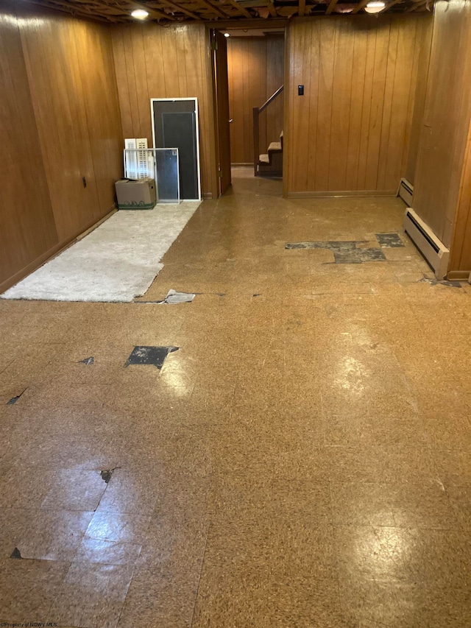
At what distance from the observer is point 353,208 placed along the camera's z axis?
5.88 metres

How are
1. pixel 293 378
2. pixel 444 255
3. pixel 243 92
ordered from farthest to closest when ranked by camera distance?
pixel 243 92
pixel 444 255
pixel 293 378

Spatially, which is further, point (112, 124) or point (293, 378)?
point (112, 124)

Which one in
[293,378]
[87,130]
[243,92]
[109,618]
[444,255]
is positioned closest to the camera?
[109,618]

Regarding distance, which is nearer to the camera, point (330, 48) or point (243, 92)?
point (330, 48)

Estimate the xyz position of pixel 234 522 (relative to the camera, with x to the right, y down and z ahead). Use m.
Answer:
(0.00, 0.77, 1.77)

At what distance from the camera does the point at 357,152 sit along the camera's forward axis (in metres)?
6.18

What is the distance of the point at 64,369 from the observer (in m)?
2.77

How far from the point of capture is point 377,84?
584 cm

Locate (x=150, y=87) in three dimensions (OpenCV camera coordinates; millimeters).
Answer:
(-1089, -2903, 6141)

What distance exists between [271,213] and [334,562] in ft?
15.3

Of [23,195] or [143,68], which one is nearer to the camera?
[23,195]

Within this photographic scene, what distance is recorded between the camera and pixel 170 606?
1.49 meters

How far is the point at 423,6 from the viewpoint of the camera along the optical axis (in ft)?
17.2

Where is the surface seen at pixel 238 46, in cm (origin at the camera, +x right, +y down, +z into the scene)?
(6, -449, 806)

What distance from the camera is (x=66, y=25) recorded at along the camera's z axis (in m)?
4.80

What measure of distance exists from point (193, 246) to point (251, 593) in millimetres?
3646

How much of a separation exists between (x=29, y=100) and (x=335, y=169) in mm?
3759

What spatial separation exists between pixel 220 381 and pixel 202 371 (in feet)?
0.50

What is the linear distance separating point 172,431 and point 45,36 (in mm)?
4026

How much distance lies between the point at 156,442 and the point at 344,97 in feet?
17.2

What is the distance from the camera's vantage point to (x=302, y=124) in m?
6.10

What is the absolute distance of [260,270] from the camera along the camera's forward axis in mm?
4109
